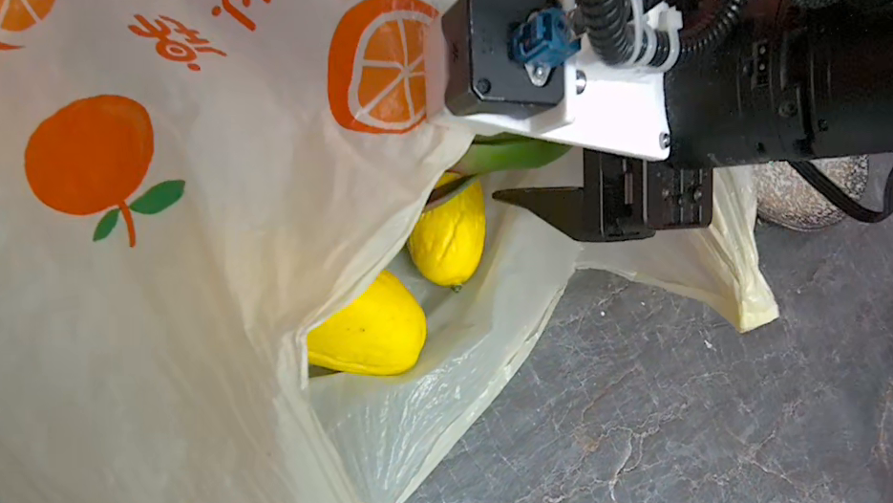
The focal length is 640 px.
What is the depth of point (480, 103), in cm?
18.8
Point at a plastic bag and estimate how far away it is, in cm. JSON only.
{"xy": [74, 88], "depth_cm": 19.7}
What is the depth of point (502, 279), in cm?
35.4
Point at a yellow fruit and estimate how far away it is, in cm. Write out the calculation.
Location: (374, 335)
Edges: (338, 369), (418, 302)
Apparent size = sqrt((418 - 338)^2 + (369 - 302)^2) = 104 px
True size ≈ 4.9 cm
Depth = focal length * true size / apparent size = 640 * 4.9 / 104 = 30.2 cm
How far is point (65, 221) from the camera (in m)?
0.191
